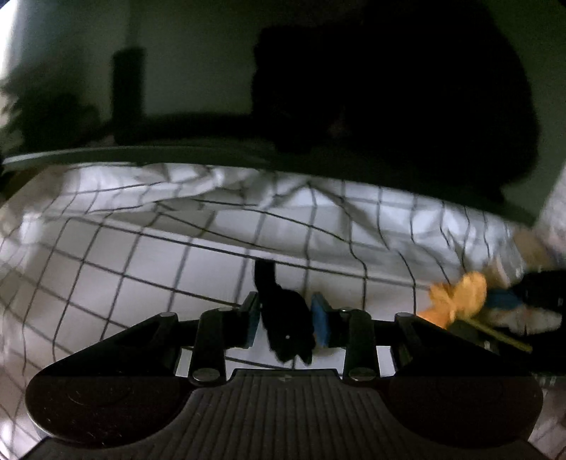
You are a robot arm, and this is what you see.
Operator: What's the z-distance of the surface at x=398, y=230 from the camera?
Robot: 12.3 inches
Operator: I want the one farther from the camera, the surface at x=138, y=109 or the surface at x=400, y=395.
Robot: The surface at x=138, y=109
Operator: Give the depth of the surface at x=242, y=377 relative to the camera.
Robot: 2.3 inches
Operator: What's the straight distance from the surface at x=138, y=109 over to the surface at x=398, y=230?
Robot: 12.5 inches
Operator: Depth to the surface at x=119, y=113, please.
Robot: 7.4 inches
